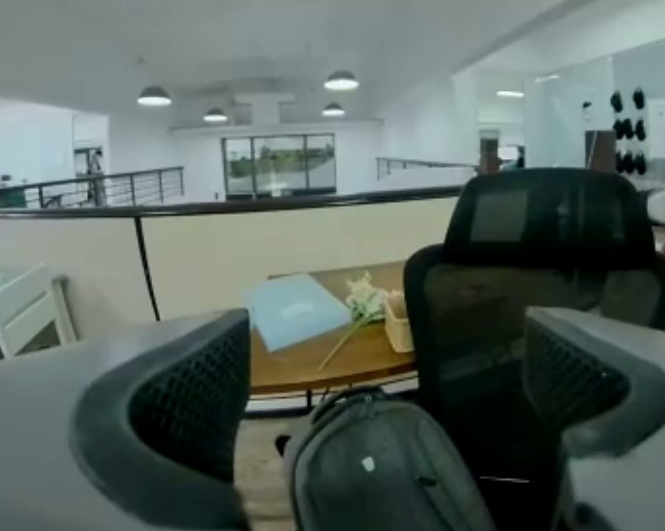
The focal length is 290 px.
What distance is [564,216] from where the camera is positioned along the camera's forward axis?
389 mm

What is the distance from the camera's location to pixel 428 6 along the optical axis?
257.4 cm

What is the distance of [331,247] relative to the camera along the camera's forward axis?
3.970ft

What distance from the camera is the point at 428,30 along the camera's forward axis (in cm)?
274.4

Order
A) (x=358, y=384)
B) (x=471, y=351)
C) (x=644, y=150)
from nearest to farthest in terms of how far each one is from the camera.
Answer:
(x=471, y=351) → (x=358, y=384) → (x=644, y=150)

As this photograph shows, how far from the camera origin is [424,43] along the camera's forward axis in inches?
116.51

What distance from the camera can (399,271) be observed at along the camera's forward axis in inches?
45.79

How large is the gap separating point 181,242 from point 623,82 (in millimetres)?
4411

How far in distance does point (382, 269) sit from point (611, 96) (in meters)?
3.74

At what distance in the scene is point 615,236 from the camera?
13.28 inches

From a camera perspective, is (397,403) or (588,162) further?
(588,162)

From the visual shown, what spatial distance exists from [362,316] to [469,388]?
0.36m

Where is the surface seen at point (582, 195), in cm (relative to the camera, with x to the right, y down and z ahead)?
(40.3, -8.8, 36.4)

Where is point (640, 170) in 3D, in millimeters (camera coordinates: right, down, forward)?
(3443, -793, 2086)

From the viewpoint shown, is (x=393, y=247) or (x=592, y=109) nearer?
(x=393, y=247)

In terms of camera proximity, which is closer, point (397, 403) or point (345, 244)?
point (397, 403)

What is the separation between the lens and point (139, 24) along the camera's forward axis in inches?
123.21

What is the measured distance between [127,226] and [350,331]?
100.1 cm

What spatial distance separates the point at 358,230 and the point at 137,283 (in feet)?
3.22

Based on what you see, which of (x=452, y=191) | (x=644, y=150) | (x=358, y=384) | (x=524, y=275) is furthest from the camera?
(x=644, y=150)

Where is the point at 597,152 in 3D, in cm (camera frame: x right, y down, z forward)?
(156.3, -56.1, 120.5)

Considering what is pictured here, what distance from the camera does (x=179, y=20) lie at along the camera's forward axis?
3191 mm

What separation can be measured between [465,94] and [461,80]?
197mm
